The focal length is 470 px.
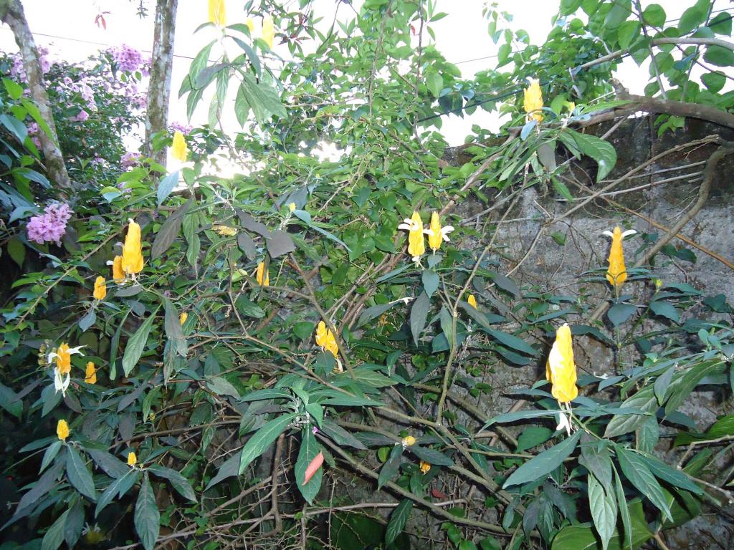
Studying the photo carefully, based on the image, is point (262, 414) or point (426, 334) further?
point (426, 334)

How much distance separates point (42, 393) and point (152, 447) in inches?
19.1

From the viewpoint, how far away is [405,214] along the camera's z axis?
1602 millimetres

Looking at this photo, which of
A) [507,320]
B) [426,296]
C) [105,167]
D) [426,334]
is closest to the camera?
[426,296]

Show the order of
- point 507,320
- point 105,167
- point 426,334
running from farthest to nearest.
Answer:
point 105,167
point 426,334
point 507,320

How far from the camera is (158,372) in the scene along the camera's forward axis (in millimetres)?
1466

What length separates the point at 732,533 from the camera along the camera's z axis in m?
1.56

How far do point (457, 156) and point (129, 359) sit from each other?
5.82 feet

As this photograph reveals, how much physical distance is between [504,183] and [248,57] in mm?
1198

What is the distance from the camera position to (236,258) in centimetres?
125

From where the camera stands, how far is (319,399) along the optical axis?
92cm

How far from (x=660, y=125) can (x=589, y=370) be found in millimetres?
1012

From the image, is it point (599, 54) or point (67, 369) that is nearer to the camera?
point (67, 369)

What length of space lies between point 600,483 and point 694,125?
1683 mm

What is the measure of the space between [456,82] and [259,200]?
0.98m

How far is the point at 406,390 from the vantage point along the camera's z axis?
6.11ft

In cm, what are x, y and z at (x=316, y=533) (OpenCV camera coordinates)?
(-25, 130, 234)

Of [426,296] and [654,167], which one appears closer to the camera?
[426,296]

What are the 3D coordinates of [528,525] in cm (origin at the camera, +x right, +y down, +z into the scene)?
(43, 67, 125)

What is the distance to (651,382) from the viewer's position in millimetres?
997

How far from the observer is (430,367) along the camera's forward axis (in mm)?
1653

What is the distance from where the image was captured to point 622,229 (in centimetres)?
189

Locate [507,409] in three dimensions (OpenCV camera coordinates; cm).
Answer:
(63, 60, 207)
